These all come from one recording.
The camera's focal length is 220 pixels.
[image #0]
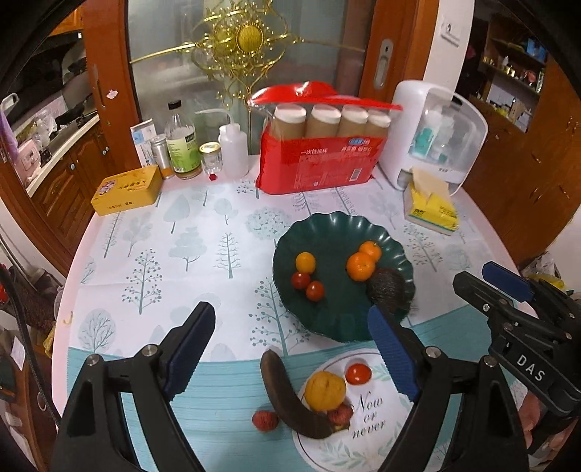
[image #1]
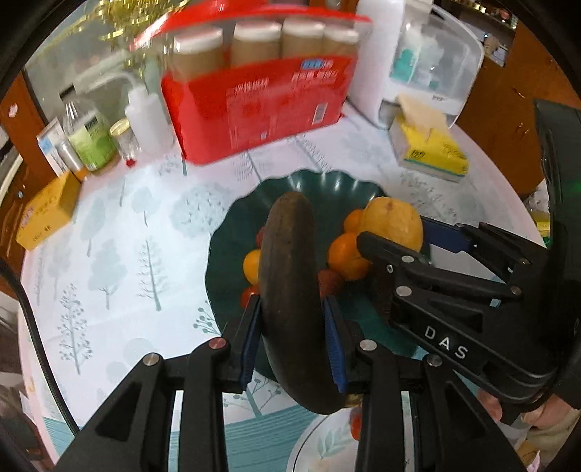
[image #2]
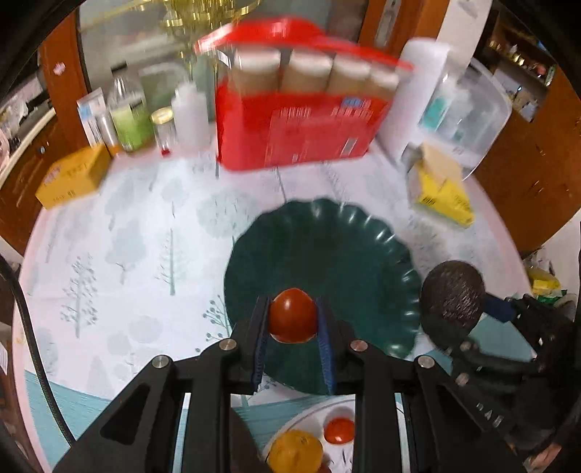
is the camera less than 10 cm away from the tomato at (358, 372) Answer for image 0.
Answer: No
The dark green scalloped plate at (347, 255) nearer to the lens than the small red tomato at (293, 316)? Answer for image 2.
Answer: No
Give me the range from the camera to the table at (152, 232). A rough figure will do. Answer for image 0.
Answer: 39 cm
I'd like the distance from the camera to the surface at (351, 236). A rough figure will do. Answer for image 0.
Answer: 41 cm
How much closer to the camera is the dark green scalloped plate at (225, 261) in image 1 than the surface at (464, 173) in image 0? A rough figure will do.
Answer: 24 cm
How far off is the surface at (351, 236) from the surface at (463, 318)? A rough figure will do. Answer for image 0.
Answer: 29 cm
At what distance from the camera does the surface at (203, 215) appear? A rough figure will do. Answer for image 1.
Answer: 26 cm
